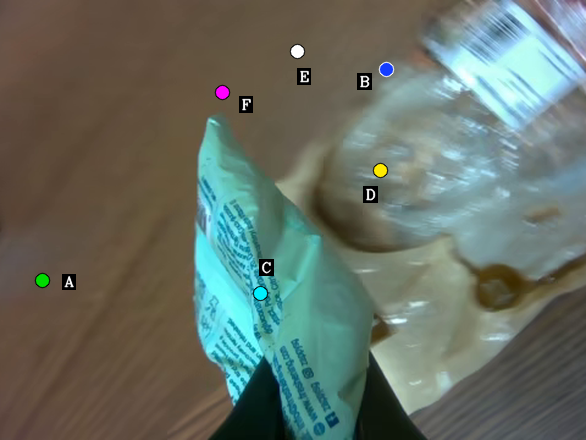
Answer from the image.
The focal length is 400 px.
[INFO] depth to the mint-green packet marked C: 9 centimetres
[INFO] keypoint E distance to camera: 25 centimetres
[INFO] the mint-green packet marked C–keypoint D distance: 14 centimetres
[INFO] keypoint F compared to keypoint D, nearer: keypoint D
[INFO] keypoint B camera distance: 22 centimetres
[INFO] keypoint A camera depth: 34 centimetres
